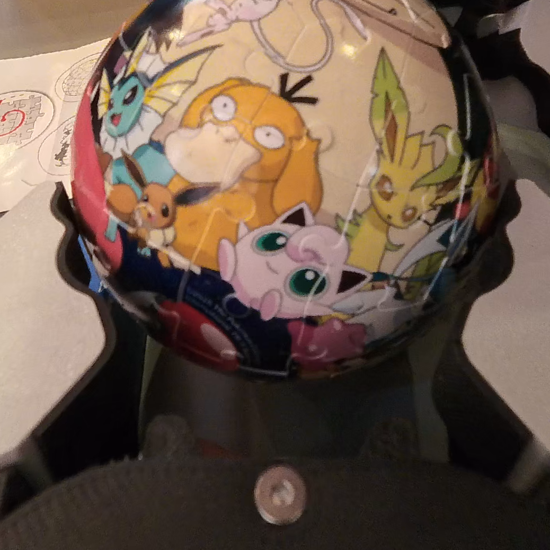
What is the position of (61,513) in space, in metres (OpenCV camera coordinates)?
(-0.024, 0.025, 0.054)

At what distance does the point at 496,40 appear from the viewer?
0.555 ft

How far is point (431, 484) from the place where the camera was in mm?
55

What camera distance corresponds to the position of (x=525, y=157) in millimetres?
214

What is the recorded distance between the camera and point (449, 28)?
0.09 m

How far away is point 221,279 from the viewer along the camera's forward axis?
0.291 ft

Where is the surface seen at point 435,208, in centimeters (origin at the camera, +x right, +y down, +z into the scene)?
(3.4, -1.5, 8.7)

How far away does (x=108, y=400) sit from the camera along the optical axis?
0.08 m

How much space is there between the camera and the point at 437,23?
90 mm

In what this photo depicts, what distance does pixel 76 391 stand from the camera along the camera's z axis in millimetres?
69

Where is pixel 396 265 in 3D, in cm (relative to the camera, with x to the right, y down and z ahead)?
(2.5, -0.3, 8.9)

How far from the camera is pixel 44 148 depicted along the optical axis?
25.1 cm
